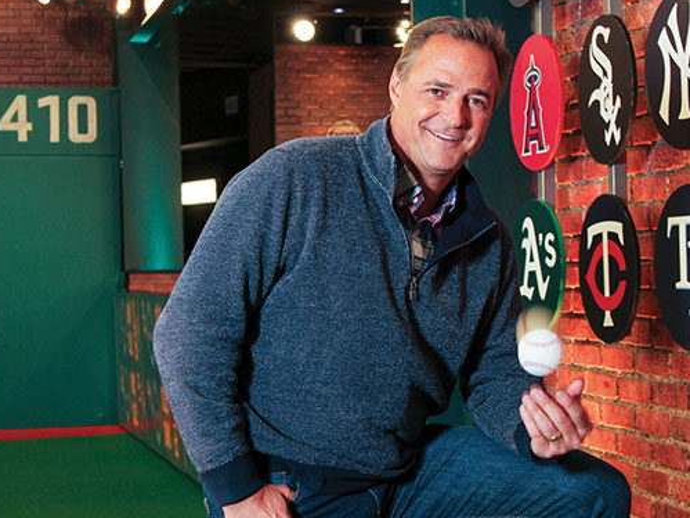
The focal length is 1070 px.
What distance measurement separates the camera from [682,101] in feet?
9.07

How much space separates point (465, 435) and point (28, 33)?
8.60 m

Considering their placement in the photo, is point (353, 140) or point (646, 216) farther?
point (646, 216)

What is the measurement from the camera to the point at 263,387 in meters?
2.12

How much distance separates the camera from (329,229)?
2.12 m

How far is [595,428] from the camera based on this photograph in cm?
346

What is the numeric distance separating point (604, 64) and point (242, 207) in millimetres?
1572

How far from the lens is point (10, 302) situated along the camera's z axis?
941 centimetres

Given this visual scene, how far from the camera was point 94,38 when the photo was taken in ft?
32.9

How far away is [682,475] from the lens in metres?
2.98

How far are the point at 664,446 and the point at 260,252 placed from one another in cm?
158

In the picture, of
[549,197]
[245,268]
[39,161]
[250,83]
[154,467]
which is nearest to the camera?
[245,268]

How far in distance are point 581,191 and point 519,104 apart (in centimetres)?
42

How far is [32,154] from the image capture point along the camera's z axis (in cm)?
949

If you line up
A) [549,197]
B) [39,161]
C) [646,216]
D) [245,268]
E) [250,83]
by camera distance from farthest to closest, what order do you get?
[250,83] → [39,161] → [549,197] → [646,216] → [245,268]

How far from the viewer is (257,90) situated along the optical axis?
1520cm

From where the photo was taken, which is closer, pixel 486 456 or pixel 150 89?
pixel 486 456

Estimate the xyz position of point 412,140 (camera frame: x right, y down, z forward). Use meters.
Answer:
(0.14, -0.25, 2.22)

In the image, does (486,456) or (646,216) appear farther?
(646,216)

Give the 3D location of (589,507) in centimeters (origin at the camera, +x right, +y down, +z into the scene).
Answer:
(48, 49, 211)

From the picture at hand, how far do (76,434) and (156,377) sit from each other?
7.18 ft

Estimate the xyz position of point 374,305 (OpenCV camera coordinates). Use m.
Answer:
(0.06, 0.09, 2.12)

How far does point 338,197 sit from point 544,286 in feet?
5.27
